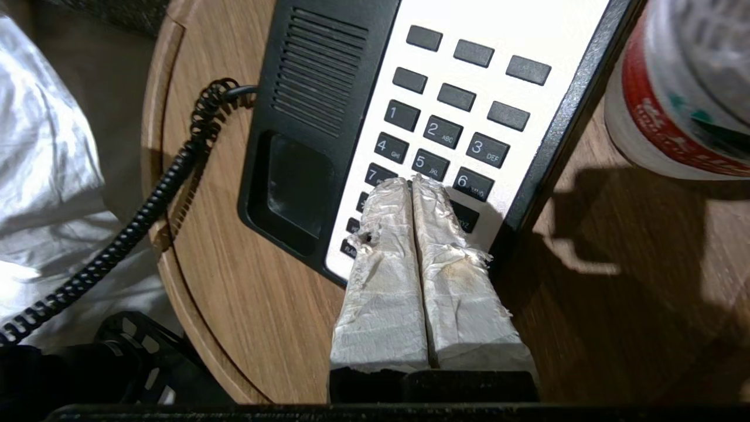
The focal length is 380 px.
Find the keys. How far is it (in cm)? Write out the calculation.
Pixel: (445, 128)
Endpoints: (427, 125), (458, 138)
Size in the image = √((458 - 427)² + (138 - 125)²) = 34 px
Real size ≈ 1.4 cm
Distance from the camera = focal length · real size / size in the image = 380 · 1.4 / 34 = 15.6 cm
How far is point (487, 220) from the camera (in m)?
0.151
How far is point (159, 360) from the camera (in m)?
0.486
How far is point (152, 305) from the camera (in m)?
0.583
